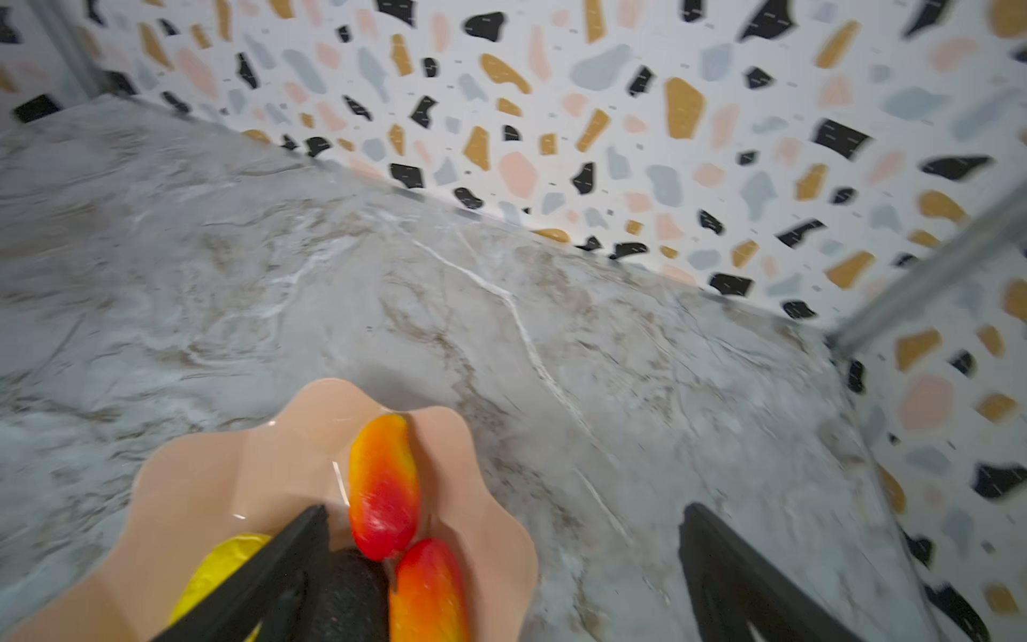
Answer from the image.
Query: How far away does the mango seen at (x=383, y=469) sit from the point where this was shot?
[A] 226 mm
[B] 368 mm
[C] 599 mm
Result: [A] 226 mm
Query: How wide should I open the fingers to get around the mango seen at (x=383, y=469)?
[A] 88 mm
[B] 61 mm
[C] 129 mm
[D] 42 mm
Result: [D] 42 mm
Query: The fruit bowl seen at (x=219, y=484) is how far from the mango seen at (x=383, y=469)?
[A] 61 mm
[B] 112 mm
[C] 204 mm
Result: [B] 112 mm
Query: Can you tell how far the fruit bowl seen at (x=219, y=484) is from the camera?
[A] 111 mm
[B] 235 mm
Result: [B] 235 mm
